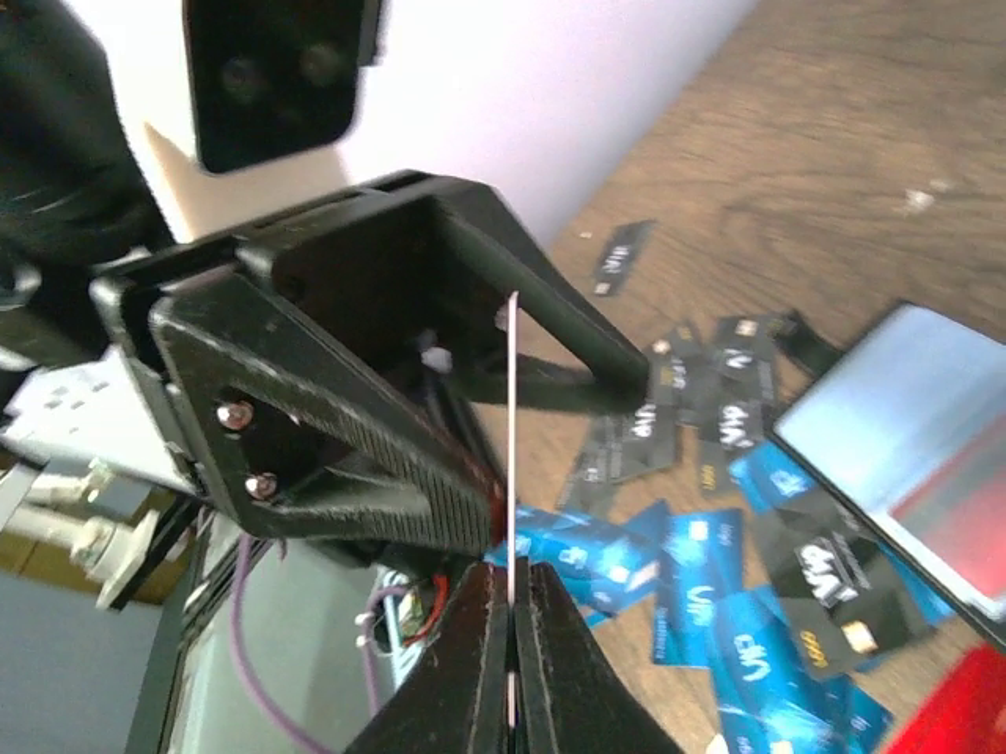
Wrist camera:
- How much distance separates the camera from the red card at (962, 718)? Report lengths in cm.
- 23 centimetres
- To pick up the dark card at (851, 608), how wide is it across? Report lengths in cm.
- 5 centimetres
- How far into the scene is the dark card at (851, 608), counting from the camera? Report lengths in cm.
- 28 centimetres
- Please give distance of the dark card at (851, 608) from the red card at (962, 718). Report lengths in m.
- 0.05 metres
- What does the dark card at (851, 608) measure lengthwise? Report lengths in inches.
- 3 inches
